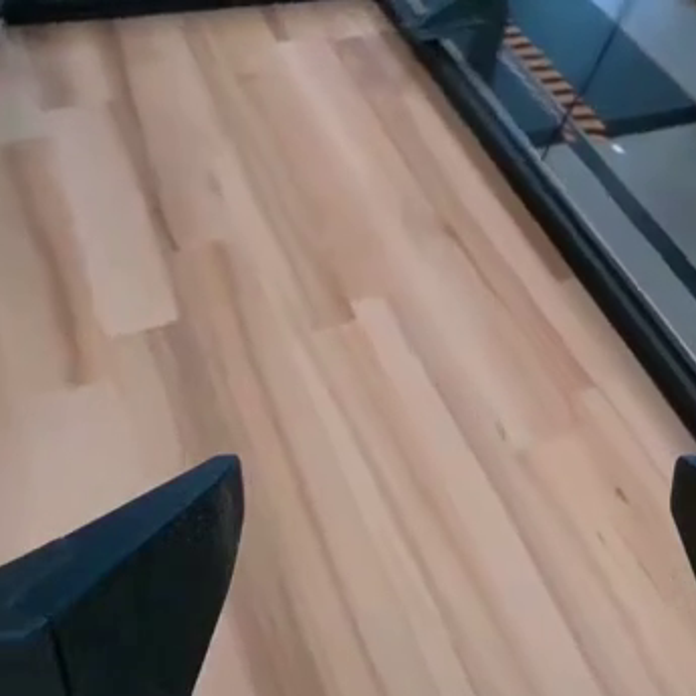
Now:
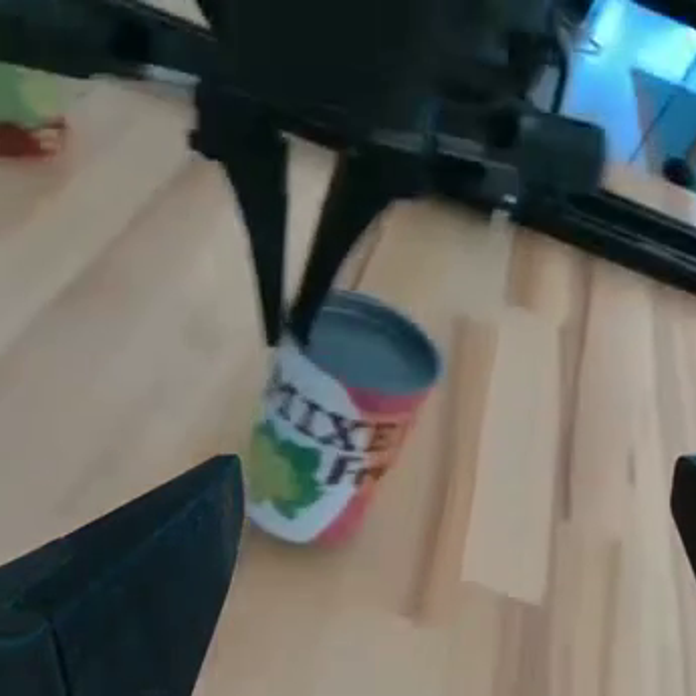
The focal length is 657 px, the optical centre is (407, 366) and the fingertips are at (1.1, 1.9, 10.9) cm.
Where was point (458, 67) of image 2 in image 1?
out of view
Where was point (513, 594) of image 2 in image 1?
[152, 324]
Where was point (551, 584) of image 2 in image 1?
[180, 300]
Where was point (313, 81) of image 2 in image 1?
out of view
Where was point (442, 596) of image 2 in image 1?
[98, 356]
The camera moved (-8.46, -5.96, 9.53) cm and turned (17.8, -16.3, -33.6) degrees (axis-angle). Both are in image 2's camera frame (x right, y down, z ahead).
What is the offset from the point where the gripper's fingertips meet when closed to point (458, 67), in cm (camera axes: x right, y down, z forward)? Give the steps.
Match in image 1: out of view, so can't triangulate
Estimated depth: about 15.0 cm
Right of the camera = (x - centre x) * depth / focal length = (458 - 407) * 15.0 / 657 = 1.2 cm
Down from the camera = (y - centre y) * depth / focal length = (67 - 366) * 15.0 / 657 = -6.8 cm
From the fingertips = (right, down, depth) - fingertips = (1.2, -6.8, 15.0) - (1.1, 1.9, 10.9) = (0.1, -8.7, 4.1) cm
Would the fingertips close on that exact spot? no
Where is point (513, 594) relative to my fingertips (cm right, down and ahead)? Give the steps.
Match in image 1: (152, 324)
Lens distortion: small
With the camera's turn undone = (152, 324) rotated by (-17.8, 16.3, 33.6) degrees = (346, 441)
Shift in x = 346 - 513 = -167 px
Pixels from centre = 346 - 407 = -61 px
Depth = (focal length * move right - pixels from centre * move ahead) / shift = (657 * (-8.46) - (-61) * 9.53) / (-167) = (-5558.22 - (-581.33)) / (-167) = -4976.89 / (-167) = 29.8 cm
Right of the camera = (x - centre x) * depth / focal length = (513 - 407) * 29.8 / 657 = 4.8 cm
Down from the camera = (y - centre y) * depth / focal length = (594 - 366) * 29.8 / 657 = 10.3 cm
From the fingertips = (right, down, depth) - fingertips = (4.8, 10.3, 29.8) - (1.1, 1.9, 10.9) = (3.7, 8.4, 18.9) cm
Would the fingertips close on that exact spot? no
